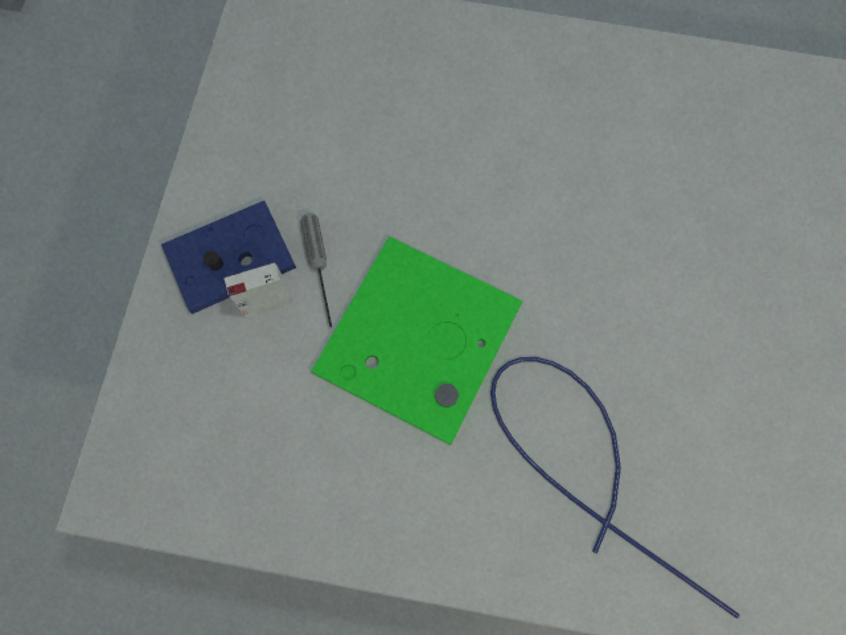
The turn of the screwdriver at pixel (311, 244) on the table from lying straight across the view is 77 deg.
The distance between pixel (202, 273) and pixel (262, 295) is 10.4 cm.
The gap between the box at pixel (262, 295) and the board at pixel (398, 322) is 6.5 cm.
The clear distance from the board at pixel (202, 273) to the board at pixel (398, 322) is 8.6 cm.
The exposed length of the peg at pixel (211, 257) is 2.0 cm.
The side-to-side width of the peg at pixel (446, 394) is 2.8 cm.
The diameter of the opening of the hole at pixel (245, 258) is 1.8 cm.
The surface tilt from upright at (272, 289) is 1 deg.
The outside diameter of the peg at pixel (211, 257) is 1.9 cm.
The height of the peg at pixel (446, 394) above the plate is 0.7 cm.
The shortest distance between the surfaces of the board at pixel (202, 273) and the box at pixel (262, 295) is 1.2 cm.
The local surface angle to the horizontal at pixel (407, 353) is 0 deg.
